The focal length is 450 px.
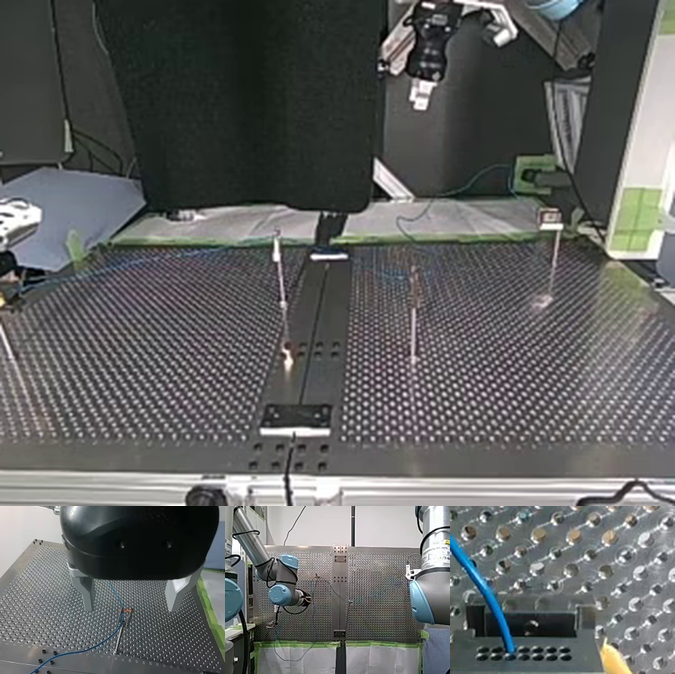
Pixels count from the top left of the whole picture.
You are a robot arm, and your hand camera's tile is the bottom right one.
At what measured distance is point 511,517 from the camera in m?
0.25

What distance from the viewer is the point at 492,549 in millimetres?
260

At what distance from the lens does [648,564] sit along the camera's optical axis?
26.6cm

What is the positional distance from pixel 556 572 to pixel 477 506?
0.195 ft

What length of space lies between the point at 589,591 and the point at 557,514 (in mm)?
51

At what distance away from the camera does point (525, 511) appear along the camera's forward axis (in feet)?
0.82

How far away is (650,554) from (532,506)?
73mm

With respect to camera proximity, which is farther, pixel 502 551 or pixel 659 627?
pixel 659 627

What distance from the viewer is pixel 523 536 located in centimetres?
25.6

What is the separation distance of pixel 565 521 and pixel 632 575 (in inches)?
2.02

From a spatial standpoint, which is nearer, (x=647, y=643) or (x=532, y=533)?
(x=532, y=533)

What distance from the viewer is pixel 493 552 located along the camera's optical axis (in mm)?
258

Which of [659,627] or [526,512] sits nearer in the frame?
[526,512]

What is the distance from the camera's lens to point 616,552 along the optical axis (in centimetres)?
26.2

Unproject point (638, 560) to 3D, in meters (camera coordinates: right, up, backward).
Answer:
(0.044, 0.017, -0.265)

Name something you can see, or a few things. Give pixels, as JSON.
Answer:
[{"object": "connector", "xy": [523, 662]}]

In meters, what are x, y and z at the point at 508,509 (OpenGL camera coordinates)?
(-0.030, 0.045, -0.249)

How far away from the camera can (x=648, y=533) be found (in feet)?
0.85
